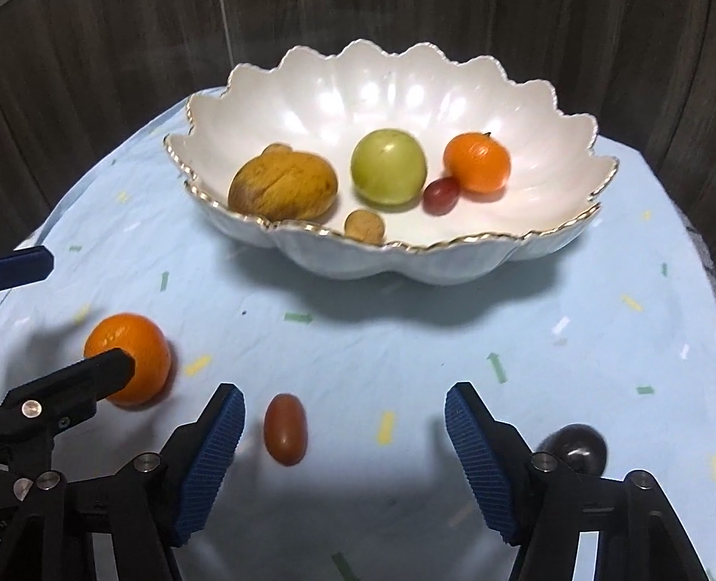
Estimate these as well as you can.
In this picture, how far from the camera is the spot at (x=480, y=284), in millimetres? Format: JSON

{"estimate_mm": 197}

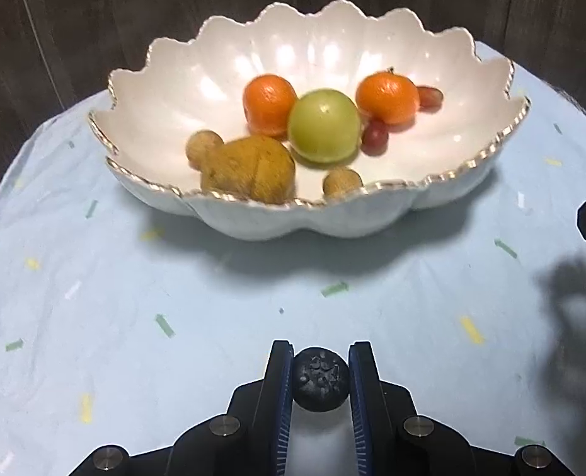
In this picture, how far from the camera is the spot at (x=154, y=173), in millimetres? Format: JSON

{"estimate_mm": 223}

